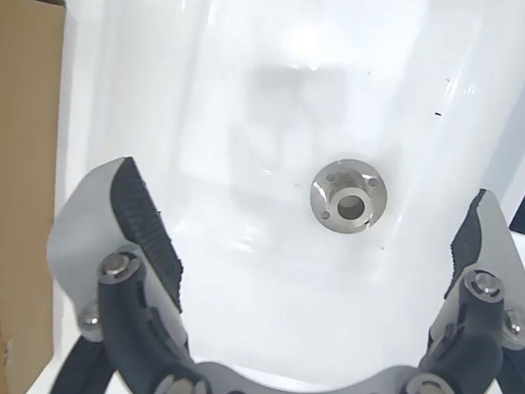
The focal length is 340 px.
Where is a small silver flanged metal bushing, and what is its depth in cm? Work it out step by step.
Position in the image: (348, 195)
Endpoints: (311, 196), (387, 196)
Size in the image = 387 - 311 = 76 px
Real size ≈ 5.5 cm
Depth = focal length × real size / size in the image = 340 × 5.5 / 76 = 24.6 cm
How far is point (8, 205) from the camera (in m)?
0.206
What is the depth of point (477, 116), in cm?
23.3
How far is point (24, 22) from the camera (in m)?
0.184
